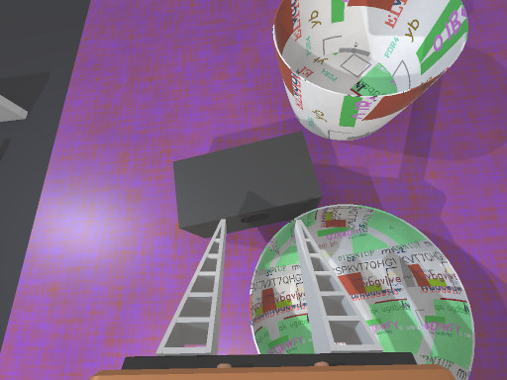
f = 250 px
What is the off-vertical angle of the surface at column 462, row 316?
3 deg

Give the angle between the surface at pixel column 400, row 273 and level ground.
41 deg

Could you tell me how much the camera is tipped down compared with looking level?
70 deg

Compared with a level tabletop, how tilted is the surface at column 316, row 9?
80 deg

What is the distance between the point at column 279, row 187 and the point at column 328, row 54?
20 cm

